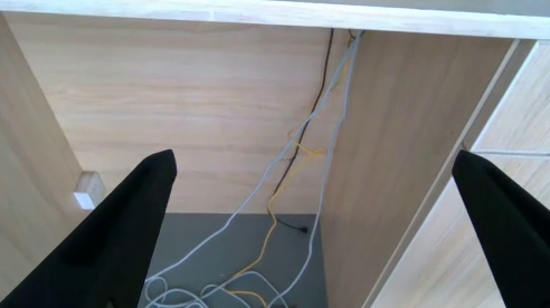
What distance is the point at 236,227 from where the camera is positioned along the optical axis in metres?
1.274

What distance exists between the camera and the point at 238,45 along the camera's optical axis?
0.871 metres

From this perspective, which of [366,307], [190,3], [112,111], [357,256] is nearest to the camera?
[190,3]

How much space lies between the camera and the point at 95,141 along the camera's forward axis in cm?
108.8

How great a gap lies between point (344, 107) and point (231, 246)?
1.945 feet

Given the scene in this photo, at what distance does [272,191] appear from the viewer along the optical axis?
4.007 ft

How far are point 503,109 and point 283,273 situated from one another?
962 mm

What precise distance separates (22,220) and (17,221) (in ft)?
0.071

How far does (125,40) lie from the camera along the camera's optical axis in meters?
0.872

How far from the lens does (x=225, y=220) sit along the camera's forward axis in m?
1.292

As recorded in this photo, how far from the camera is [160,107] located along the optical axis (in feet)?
3.279

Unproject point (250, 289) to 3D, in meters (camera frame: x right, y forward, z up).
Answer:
(-0.071, 1.133, -0.419)

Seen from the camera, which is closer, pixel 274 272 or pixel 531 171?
pixel 531 171

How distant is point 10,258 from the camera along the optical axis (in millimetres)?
853

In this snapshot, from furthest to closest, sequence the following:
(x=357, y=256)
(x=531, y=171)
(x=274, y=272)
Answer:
1. (x=274, y=272)
2. (x=357, y=256)
3. (x=531, y=171)

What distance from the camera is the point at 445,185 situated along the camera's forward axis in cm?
42.6

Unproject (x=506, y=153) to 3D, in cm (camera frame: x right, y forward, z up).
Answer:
(21.7, 34.1, 0.0)

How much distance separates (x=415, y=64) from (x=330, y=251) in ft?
2.245

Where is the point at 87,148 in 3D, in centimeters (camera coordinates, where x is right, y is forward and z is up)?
(-53.7, 111.0, 1.2)

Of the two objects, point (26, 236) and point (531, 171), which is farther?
point (26, 236)

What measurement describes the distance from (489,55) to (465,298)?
0.433m

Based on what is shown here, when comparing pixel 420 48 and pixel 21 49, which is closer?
pixel 420 48

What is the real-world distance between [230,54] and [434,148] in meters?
0.555
